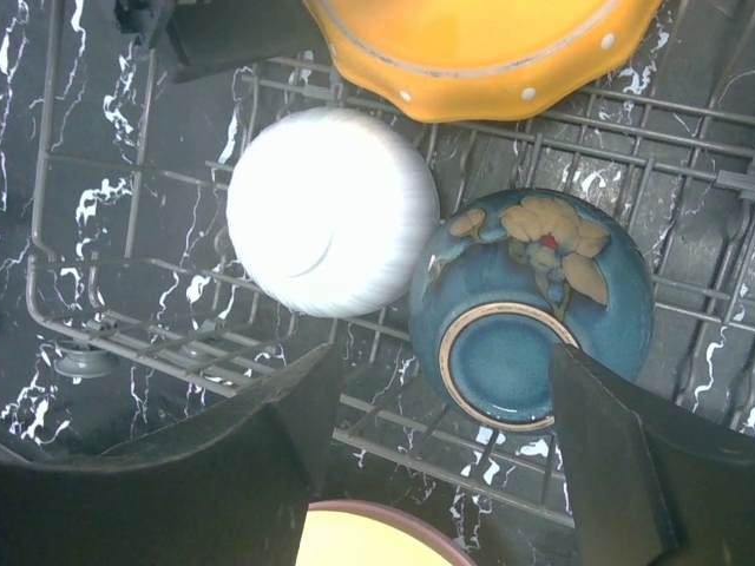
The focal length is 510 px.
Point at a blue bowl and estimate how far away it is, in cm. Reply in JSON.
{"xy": [532, 280], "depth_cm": 20.1}
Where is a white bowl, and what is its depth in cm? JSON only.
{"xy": [334, 206], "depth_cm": 23.3}
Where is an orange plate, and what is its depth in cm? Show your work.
Location: (466, 59)
Edge pixels: (334, 61), (624, 61)
Apparent size = 624 - 334 = 290 px
True size: about 13.8 cm
Distance = focal length * true size / apparent size = 510 * 13.8 / 290 = 24.3 cm
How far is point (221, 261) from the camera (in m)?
0.34
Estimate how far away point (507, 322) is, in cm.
20.3
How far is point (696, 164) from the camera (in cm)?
26.1
